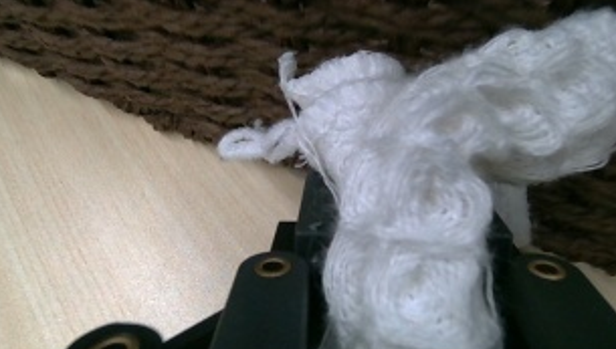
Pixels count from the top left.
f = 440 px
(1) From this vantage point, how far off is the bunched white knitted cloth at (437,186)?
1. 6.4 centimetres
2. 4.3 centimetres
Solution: 1. 6.4 centimetres
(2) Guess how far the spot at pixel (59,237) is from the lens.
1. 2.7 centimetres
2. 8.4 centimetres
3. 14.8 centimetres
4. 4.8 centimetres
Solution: 3. 14.8 centimetres
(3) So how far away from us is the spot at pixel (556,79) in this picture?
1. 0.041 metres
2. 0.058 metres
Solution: 2. 0.058 metres
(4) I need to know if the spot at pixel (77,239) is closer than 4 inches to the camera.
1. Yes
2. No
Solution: 2. No
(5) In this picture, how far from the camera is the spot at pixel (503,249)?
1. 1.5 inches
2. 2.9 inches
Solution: 2. 2.9 inches
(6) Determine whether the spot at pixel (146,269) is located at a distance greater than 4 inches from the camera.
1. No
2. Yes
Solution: 2. Yes
